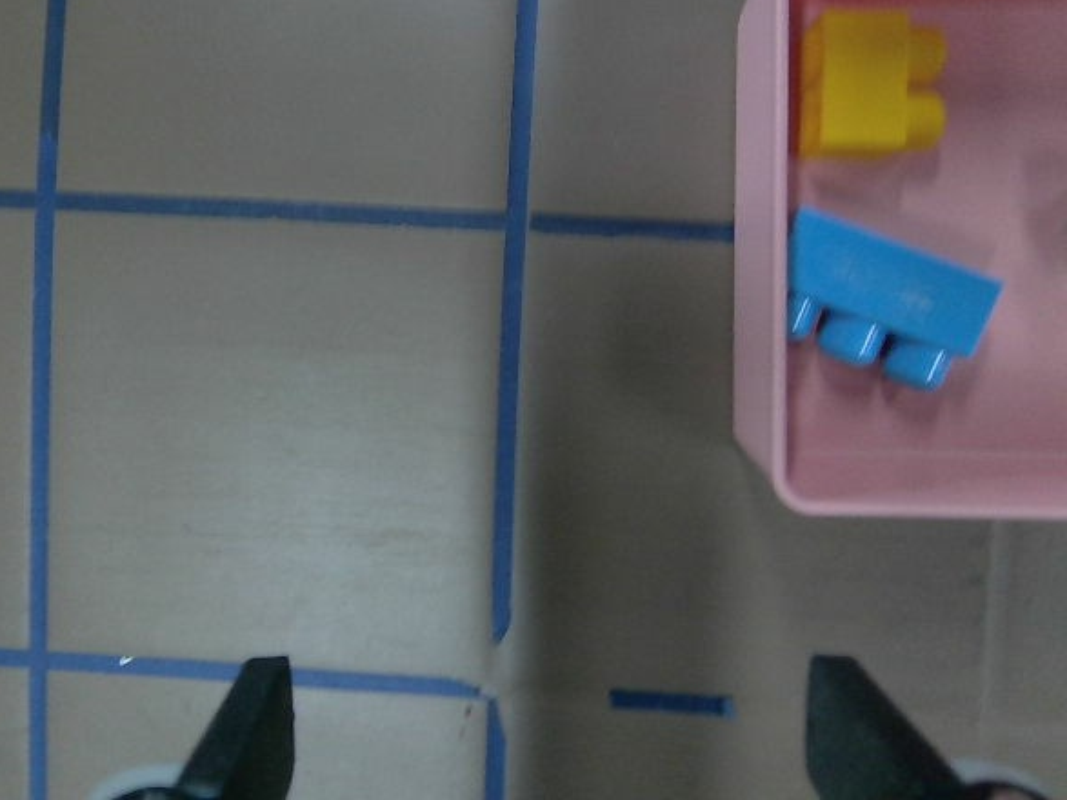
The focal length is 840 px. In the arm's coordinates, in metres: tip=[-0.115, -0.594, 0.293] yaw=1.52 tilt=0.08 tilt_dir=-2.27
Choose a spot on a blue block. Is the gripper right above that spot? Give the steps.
Blue block: pixel (878, 295)
Spot straight below the gripper: (550, 441)
Error right in the image ≈ 0.159 m
Error up in the image ≈ 0.075 m
Image right, in the arm's axes = (cos(yaw), sin(yaw)) = (cos(1.52), sin(1.52)) = (0.051, 0.999)
Image up, in the arm's axes = (-sin(yaw), cos(yaw)) = (-0.999, 0.051)
Move = error right · image right + error up · image up = 0.159 · (0.051, 0.999) + 0.075 · (-0.999, 0.051) = (-0.067, 0.163) m
Target = tip + move = (-0.115, -0.594) + (-0.067, 0.163) = (-0.182, -0.431) m
Length of the move = √((-0.067)² + 0.163²) = 0.176 m
Lined up (within 0.02 m)? 0.176 ≥ 0.02, so no
